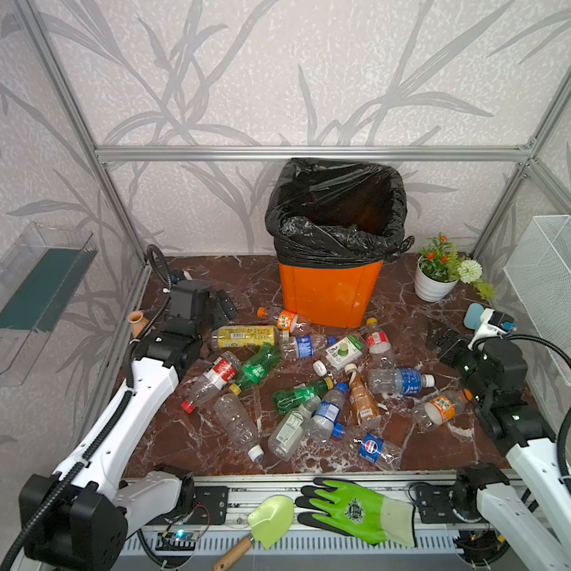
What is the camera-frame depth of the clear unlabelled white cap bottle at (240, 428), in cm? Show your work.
Edges: (221, 395), (259, 460)
Physical size ≈ 17.4 cm
Apparent size = √((259 − 221)² + (460 − 395)²) = 75 px
Focal length ≈ 350 px
Distance = focal length × physical size / apparent size = 350 × 17.4 / 75 = 81.2 cm
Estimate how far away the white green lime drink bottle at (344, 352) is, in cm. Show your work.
Edges: (327, 363), (360, 340)
Physical size ≈ 11.5 cm
Apparent size = √((360 − 327)² + (363 − 340)²) = 40 px
Distance = focal length × physical size / apparent size = 350 × 11.5 / 40 = 100.6 cm
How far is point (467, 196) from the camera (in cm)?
109.8
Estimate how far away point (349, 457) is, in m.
0.816
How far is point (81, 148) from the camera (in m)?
0.922
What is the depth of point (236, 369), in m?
0.905
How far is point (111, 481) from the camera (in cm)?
41.6
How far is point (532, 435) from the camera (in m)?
0.531
